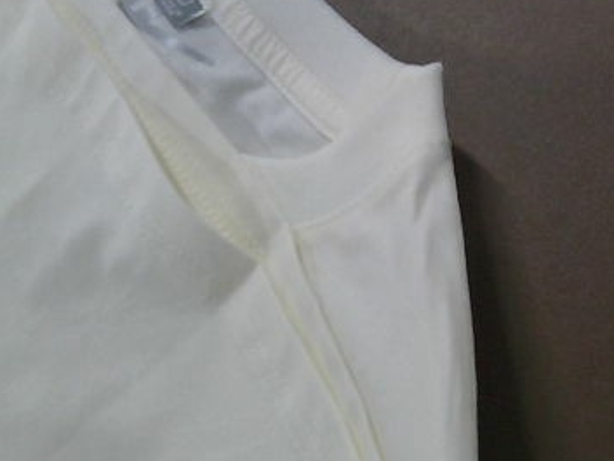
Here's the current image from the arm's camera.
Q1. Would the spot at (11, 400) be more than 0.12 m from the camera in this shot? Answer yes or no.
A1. yes

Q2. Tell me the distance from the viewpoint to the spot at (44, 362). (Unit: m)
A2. 0.254

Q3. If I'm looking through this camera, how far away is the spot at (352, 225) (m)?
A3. 0.221

